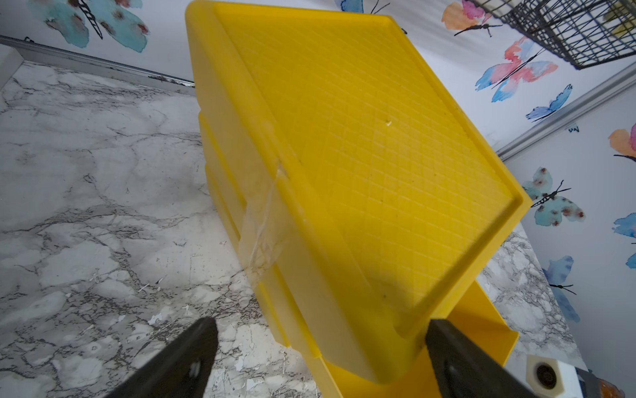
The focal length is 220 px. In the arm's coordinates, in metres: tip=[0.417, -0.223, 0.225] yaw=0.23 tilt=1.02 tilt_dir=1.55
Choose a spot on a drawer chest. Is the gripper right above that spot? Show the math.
Drawer chest: at (361, 137)
Where the gripper would land: (254, 332)
Gap right in the image ≈ 0.019 m
Gap up in the image ≈ 0.094 m
Image right, in the arm's axes = (cos(yaw), sin(yaw)) = (cos(0.23), sin(0.23)) = (0.974, 0.228)
Image up, in the arm's axes = (-sin(yaw), cos(yaw)) = (-0.228, 0.974)
Move = gap right × image right + gap up × image up = 0.019 × (0.974, 0.228) + 0.094 × (-0.228, 0.974) = (-0.003, 0.096) m
New position = tip + move = (0.417, -0.223) + (-0.003, 0.096) = (0.414, -0.127) m
Length of the move = √((-0.003)² + 0.096²) = 0.096 m
Lined up (within 0.02 m)? 0.096 ≥ 0.02, so no
